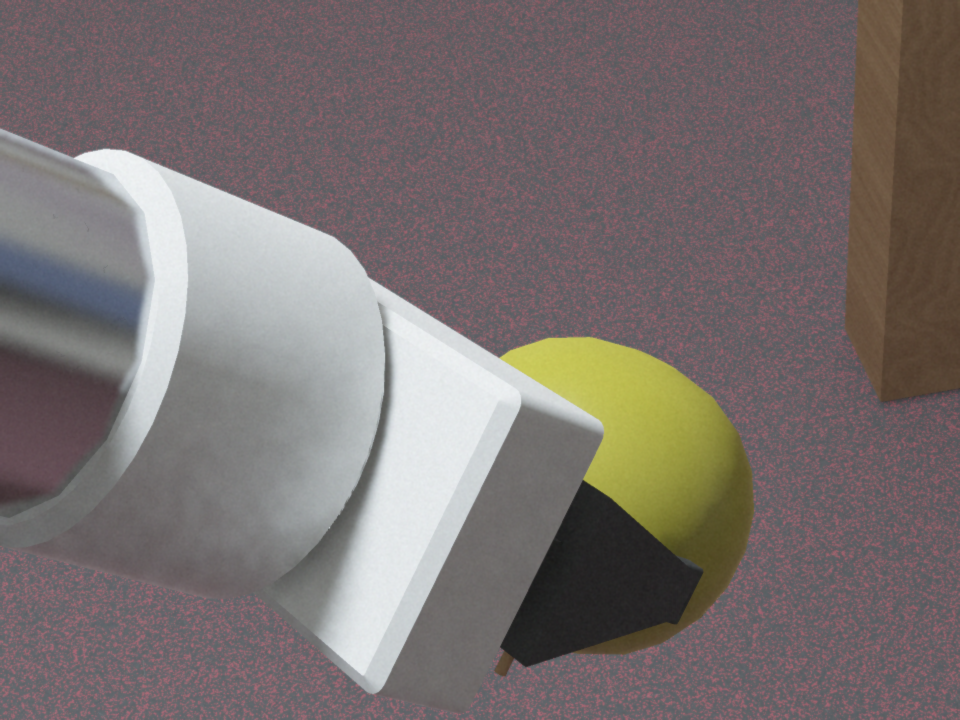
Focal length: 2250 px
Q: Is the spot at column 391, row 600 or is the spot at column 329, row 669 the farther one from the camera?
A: The spot at column 329, row 669.
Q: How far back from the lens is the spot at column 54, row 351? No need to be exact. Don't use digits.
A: Thirty-three centimetres.
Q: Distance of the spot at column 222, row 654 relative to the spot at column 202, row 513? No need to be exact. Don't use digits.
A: One hundred twenty-nine centimetres.
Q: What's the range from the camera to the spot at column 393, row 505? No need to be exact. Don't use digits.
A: Thirty-six centimetres.
